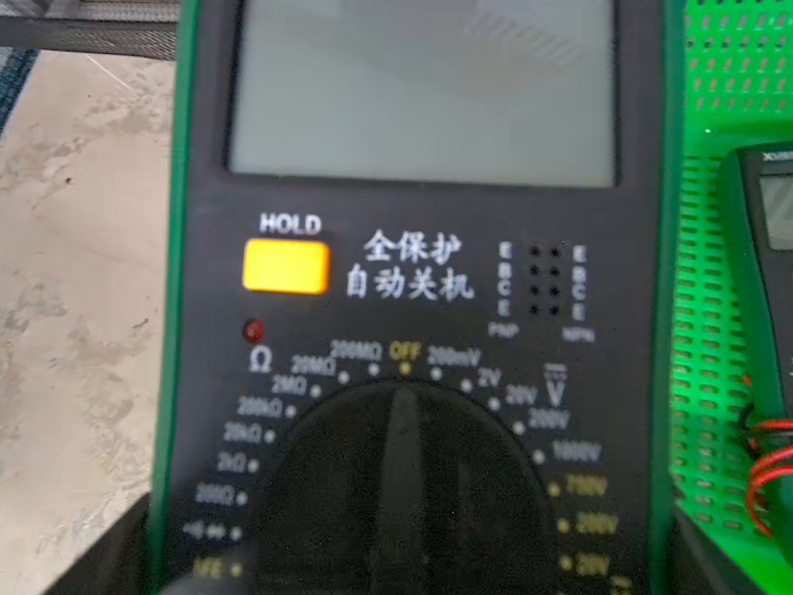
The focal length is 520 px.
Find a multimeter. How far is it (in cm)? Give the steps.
Pixel: (442, 117)
Opposite edges: (167, 285), (670, 294)
Span in the image = sqrt((670 - 167)**2 + (294 - 285)**2) = 503 px
Real span ~ 7.6 cm
Distance = focal length * real span / span in the image = 520 * 7.6 / 503 = 7.9 cm
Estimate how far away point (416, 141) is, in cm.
8.1
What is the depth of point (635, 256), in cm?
7.8
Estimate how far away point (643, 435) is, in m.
0.07
